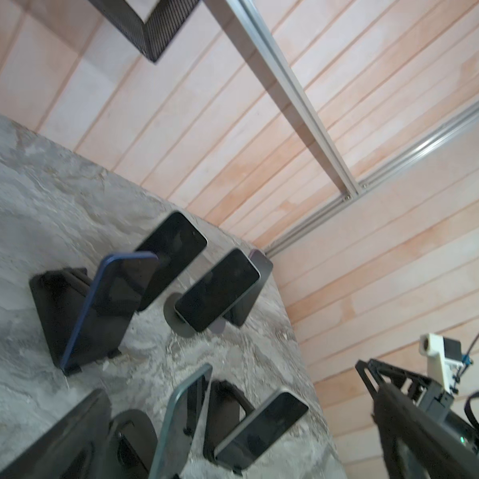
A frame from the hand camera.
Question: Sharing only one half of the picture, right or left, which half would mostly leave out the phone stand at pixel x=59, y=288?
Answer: right

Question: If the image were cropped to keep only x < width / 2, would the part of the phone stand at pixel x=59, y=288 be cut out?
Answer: no

